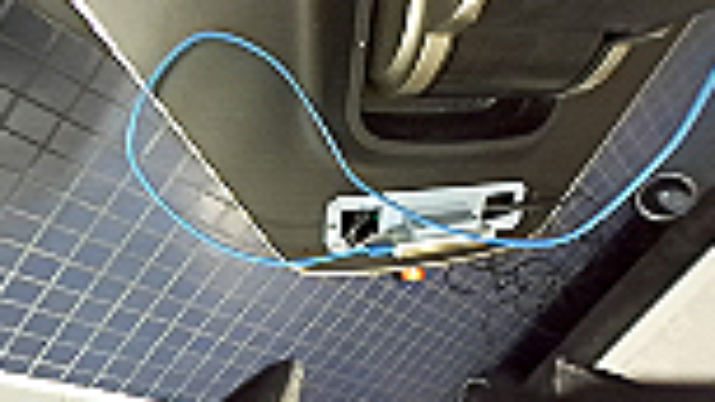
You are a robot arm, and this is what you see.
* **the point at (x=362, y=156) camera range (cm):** 36.2
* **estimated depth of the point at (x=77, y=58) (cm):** 53.1
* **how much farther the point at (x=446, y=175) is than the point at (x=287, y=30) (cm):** 9.8
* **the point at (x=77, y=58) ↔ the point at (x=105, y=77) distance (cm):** 3.6
